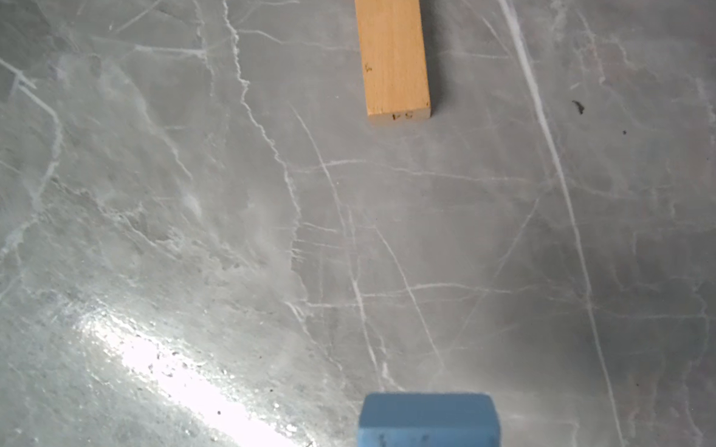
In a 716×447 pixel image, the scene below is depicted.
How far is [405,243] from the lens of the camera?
0.17 metres

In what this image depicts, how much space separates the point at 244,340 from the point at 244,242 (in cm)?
3.9

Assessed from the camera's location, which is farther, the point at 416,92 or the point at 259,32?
the point at 259,32

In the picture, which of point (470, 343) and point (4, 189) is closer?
point (470, 343)

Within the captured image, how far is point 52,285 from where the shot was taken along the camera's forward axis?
0.617ft

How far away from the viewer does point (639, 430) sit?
0.15 m

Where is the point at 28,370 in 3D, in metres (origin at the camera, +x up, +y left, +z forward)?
(-0.060, 0.140, 0.187)

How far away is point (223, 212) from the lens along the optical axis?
181mm

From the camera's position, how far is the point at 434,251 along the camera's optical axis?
0.17 m

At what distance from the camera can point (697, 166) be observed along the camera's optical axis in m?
0.16

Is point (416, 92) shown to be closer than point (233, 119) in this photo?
Yes

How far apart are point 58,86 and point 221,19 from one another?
7.4 centimetres

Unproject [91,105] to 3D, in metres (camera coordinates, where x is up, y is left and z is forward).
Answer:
(0.045, 0.111, 0.191)

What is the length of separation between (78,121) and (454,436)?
196 millimetres

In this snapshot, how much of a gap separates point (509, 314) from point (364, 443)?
0.355ft

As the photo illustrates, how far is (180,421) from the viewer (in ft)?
0.58

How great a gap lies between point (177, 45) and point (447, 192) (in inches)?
5.01

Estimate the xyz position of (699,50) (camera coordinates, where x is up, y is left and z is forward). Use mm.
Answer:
(67, -143, 163)

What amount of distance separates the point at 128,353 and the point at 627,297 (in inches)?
8.37

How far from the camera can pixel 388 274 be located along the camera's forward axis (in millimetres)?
171

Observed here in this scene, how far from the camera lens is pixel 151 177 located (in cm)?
18.6
